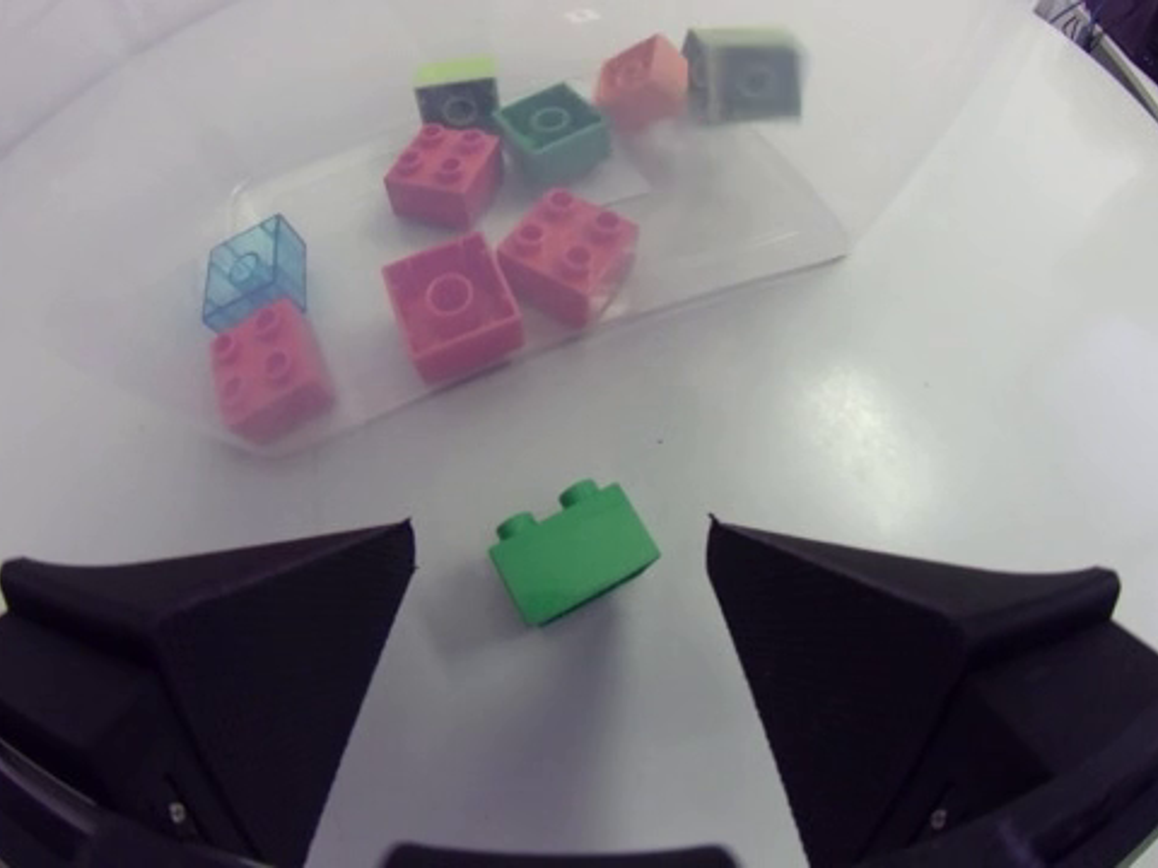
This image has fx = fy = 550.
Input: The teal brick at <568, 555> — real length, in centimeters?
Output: 3.1 cm
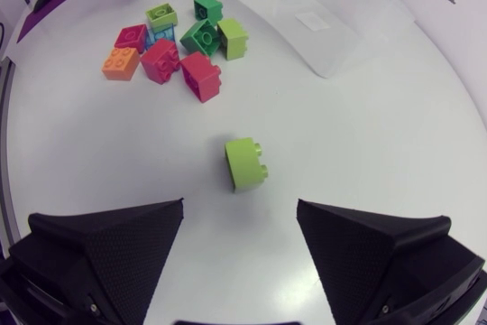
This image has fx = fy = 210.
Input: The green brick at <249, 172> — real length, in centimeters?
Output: 3.3 cm
